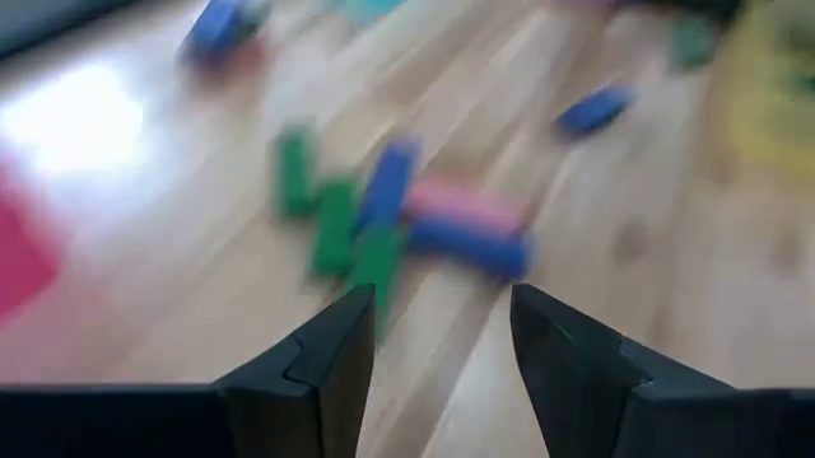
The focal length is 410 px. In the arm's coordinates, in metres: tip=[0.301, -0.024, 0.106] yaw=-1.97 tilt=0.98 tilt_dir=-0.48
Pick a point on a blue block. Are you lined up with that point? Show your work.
Blue block: pixel (499, 255)
Spot straight below the gripper: (402, 410)
Gap right in the picture ≈ 0.058 m
Gap up in the picture ≈ 0.087 m
Picture right, in the arm's axes = (cos(yaw), sin(yaw)) = (cos(-1.97), sin(-1.97)) = (-0.389, -0.921)
Picture up, in the arm's axes = (-sin(yaw), cos(yaw)) = (0.921, -0.389)
Move = gap right × picture right + gap up × picture up = 0.058 × (-0.389, -0.921) + 0.087 × (0.921, -0.389) = (0.058, -0.087) m
New position = tip + move = (0.301, -0.024) + (0.058, -0.087) = (0.359, -0.111) m
Length of the move = √(0.058² + (-0.087)²) = 0.105 m
Lined up (within 0.02 m)? 0.105 ≥ 0.02, so no
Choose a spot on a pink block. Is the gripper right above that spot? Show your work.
Pink block: pixel (437, 197)
Spot straight below the gripper: (402, 410)
Gap right in the picture ≈ 0.020 m
Gap up in the picture ≈ 0.129 m
Picture right, in the arm's axes = (cos(yaw), sin(yaw)) = (cos(-1.97), sin(-1.97)) = (-0.389, -0.921)
Picture up, in the arm's axes = (-sin(yaw), cos(yaw)) = (0.921, -0.389)
Move = gap right × picture right + gap up × picture up = 0.020 × (-0.389, -0.921) + 0.129 × (0.921, -0.389) = (0.111, -0.069) m
New position = tip + move = (0.301, -0.024) + (0.111, -0.069) = (0.412, -0.093) m
Length of the move = √(0.111² + (-0.069)²) = 0.131 m
Lined up (within 0.02 m)? 0.131 ≥ 0.02, so no
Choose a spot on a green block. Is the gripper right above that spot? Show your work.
Green block: pixel (333, 260)
Spot straight below the gripper: (402, 410)
Gap right in the picture ≈ -0.042 m
Gap up in the picture ≈ 0.077 m
Picture right, in the arm's axes = (cos(yaw), sin(yaw)) = (cos(-1.97), sin(-1.97)) = (-0.389, -0.921)
Picture up, in the arm's axes = (-sin(yaw), cos(yaw)) = (0.921, -0.389)
Move = gap right × picture right + gap up × picture up = -0.042 × (-0.389, -0.921) + 0.077 × (0.921, -0.389) = (0.087, 0.009) m
New position = tip + move = (0.301, -0.024) + (0.087, 0.009) = (0.388, -0.015) m
Length of the move = √(0.087² + 0.009²) = 0.087 m
Lined up (within 0.02 m)? 0.087 ≥ 0.02, so no
